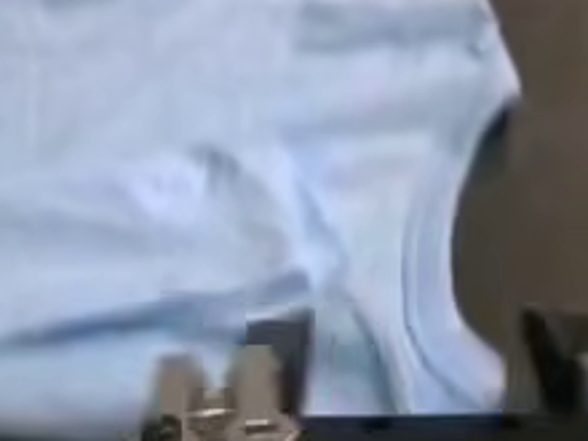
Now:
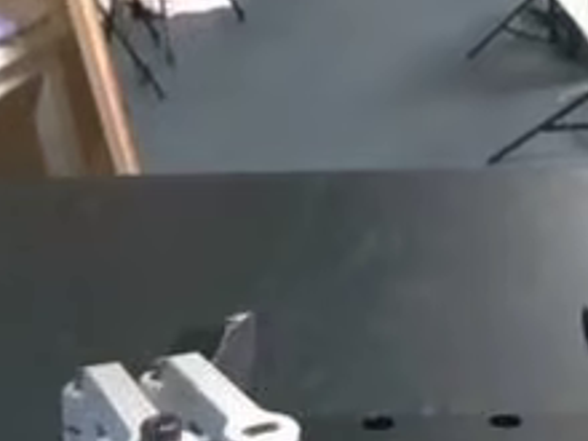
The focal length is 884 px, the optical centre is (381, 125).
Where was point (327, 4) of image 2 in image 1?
out of view
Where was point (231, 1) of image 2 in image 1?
out of view
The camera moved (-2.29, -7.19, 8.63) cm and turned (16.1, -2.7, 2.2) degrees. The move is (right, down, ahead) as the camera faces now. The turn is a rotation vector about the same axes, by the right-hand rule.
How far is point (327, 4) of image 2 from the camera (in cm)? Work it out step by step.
In image 1: out of view, so can't triangulate
Depth by eye ≈ 438.8 cm
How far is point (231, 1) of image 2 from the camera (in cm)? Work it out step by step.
In image 1: out of view, so can't triangulate
Depth by eye ≈ 447.3 cm
